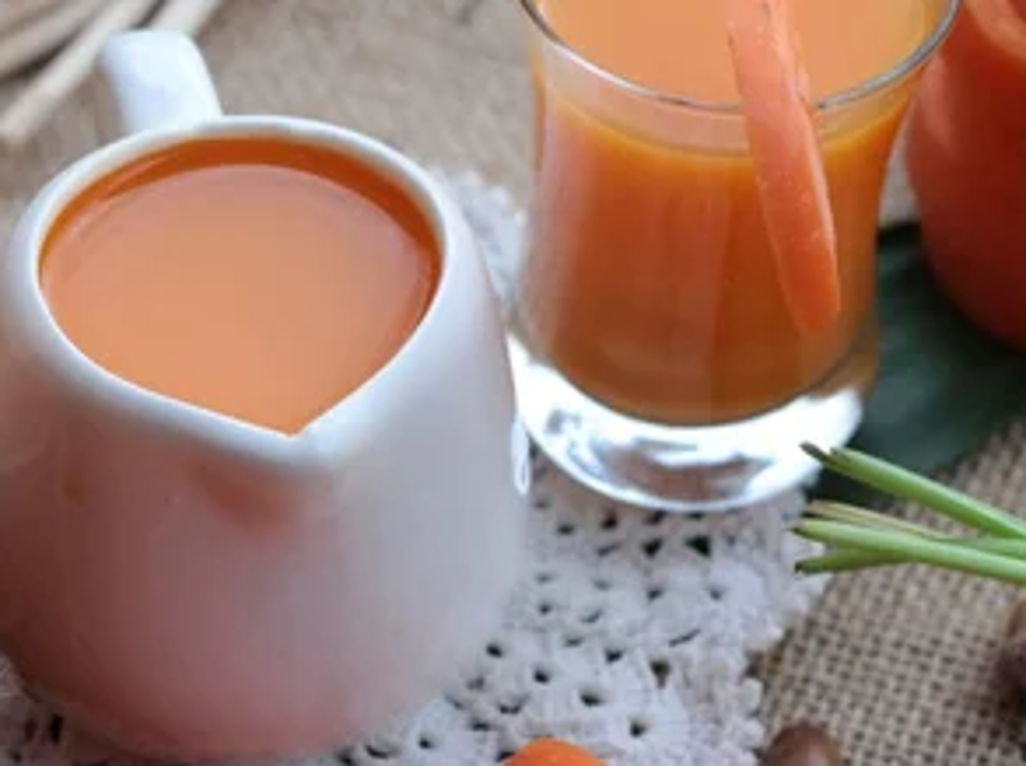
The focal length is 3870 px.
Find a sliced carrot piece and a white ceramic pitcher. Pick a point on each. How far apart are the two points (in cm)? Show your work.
Sliced carrot piece: pixel (782, 141), depth: about 54.9 cm
White ceramic pitcher: pixel (229, 508), depth: about 52.0 cm
Gap in the image plane: about 9.2 cm
Depth gap = 54.9 - 52.0 = 2.9 cm
Distance = sqrt(gap in the image plane^2 + depth gap^2) = sqrt(9.2^2 + 2.9^2) = 9.6 cm
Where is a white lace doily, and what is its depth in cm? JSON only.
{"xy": [551, 669], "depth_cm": 58.5}
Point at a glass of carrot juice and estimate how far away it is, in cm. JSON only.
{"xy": [681, 159], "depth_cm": 57.4}
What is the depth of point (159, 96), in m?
0.560
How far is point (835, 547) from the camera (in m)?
0.564
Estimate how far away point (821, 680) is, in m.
0.595
